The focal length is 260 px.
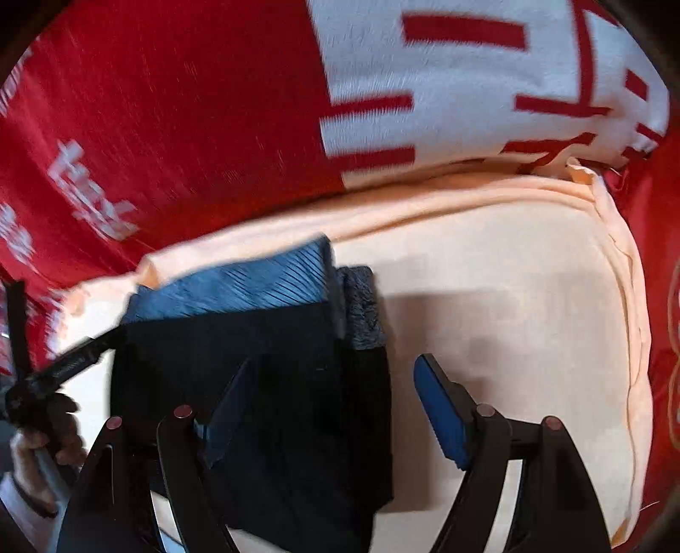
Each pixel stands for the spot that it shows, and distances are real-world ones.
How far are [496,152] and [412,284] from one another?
0.13 m

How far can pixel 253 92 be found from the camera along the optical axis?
0.12 m

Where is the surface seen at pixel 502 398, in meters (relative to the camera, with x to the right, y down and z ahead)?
(0.122, 0.080, 0.148)

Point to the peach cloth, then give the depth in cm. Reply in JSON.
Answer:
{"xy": [510, 298], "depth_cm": 16.5}

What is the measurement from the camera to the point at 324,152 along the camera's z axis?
0.17m

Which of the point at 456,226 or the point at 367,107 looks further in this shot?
the point at 456,226

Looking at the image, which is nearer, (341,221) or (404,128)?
(404,128)

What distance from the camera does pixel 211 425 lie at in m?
0.07

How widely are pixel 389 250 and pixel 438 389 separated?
13.7 cm

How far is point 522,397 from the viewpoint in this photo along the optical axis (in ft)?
0.47

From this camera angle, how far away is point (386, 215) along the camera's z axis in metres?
0.21

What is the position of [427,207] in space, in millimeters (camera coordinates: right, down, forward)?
(76, -65, 198)

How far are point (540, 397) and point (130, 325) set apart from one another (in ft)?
1.03

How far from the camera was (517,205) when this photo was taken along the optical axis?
0.18m

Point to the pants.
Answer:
(259, 384)

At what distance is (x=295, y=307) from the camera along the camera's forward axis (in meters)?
0.14

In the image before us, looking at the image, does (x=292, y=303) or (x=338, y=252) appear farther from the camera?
(x=338, y=252)

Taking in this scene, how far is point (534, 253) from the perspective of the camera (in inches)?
6.51
